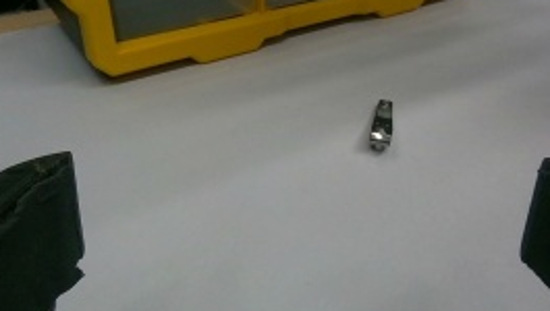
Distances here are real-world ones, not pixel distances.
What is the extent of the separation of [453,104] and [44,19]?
34.9 centimetres

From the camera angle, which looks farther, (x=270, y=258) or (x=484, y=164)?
(x=484, y=164)

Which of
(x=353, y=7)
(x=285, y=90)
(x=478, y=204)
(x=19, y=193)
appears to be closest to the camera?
(x=19, y=193)

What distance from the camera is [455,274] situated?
0.651 feet

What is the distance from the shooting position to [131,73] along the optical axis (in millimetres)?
323

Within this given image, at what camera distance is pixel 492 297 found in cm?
19.0

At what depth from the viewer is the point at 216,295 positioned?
18.3 cm

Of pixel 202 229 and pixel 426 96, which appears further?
pixel 426 96

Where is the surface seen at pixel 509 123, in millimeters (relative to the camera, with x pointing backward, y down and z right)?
(-296, -21, 152)

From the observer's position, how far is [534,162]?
264 mm

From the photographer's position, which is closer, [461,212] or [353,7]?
[461,212]

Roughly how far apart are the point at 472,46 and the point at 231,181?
265mm

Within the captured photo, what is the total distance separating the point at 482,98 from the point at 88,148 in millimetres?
262

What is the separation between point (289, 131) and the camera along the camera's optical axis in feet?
0.905

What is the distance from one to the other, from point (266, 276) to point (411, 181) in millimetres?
101

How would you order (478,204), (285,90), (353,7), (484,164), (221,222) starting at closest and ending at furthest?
(221,222)
(478,204)
(484,164)
(285,90)
(353,7)

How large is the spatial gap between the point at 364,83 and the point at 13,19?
31.7cm

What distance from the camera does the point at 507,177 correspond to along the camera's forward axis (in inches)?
9.96

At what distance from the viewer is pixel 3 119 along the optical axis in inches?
10.63

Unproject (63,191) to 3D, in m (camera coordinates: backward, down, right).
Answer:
(-0.082, 0.007, -0.039)

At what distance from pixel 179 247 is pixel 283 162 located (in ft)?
0.259

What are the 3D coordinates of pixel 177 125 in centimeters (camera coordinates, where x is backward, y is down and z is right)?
(-27.5, -1.8, -6.0)

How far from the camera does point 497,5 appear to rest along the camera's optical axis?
47.2 cm
